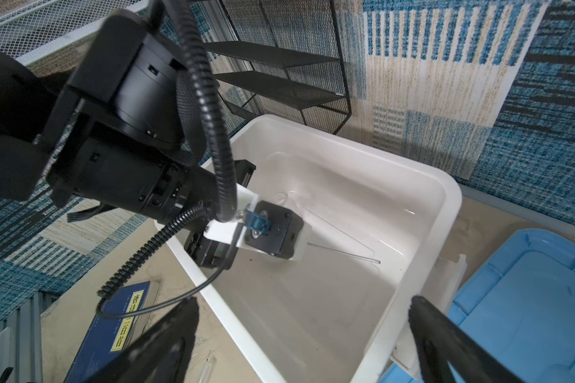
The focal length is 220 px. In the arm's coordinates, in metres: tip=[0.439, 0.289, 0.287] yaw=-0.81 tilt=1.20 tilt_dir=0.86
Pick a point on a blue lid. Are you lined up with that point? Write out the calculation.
Blue lid: pixel (535, 305)
Where the gripper would land, going straight down: (353, 365)
Gap right in the image ≈ 0.234 m
Gap up in the image ≈ 0.050 m
Image right, in the arm's axes = (cos(yaw), sin(yaw)) = (cos(-0.81), sin(-0.81)) = (0.689, -0.724)
Image up, in the arm's axes = (-sin(yaw), cos(yaw)) = (0.724, 0.689)
Move = gap right × image right + gap up × image up = 0.234 × (0.689, -0.724) + 0.050 × (0.724, 0.689) = (0.197, -0.135) m
Target = tip + move = (0.439, 0.289) + (0.197, -0.135) = (0.636, 0.154) m
Distance to move = √(0.197² + (-0.135)²) = 0.239 m
Lined up (within 0.02 m)? 0.239 ≥ 0.02, so no
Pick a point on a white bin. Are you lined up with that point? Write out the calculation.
White bin: pixel (312, 316)
Where the gripper would land, going straight down: (353, 365)
Gap right in the image ≈ -0.052 m
Gap up in the image ≈ 0.057 m
Image right, in the arm's axes = (cos(yaw), sin(yaw)) = (cos(-0.81), sin(-0.81)) = (0.689, -0.724)
Image up, in the arm's axes = (-sin(yaw), cos(yaw)) = (0.724, 0.689)
Move = gap right × image right + gap up × image up = -0.052 × (0.689, -0.724) + 0.057 × (0.724, 0.689) = (0.005, 0.077) m
Target = tip + move = (0.439, 0.289) + (0.005, 0.077) = (0.444, 0.366) m
Distance to move = √(0.005² + 0.077²) = 0.077 m
Lined up (within 0.02 m)? 0.077 ≥ 0.02, so no
